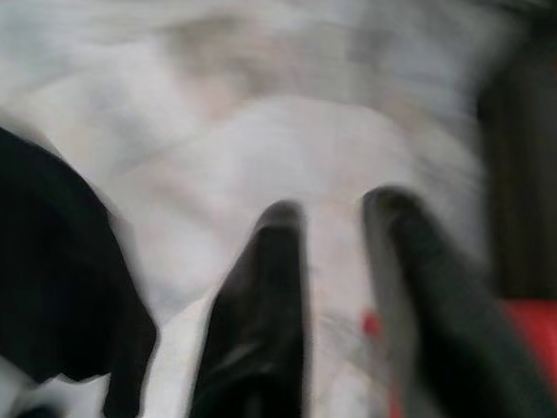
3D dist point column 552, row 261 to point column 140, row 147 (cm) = 95
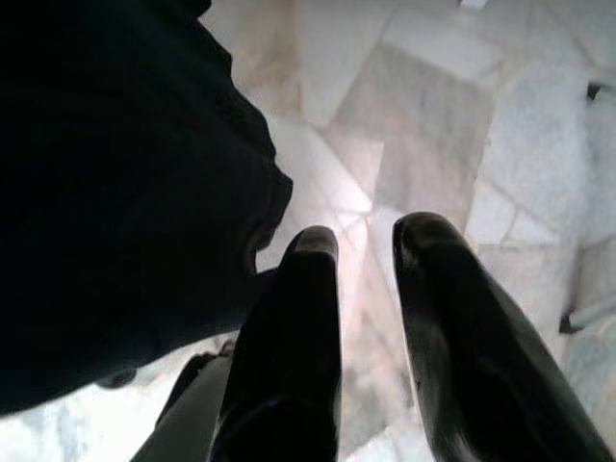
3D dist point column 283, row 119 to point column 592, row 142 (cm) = 53
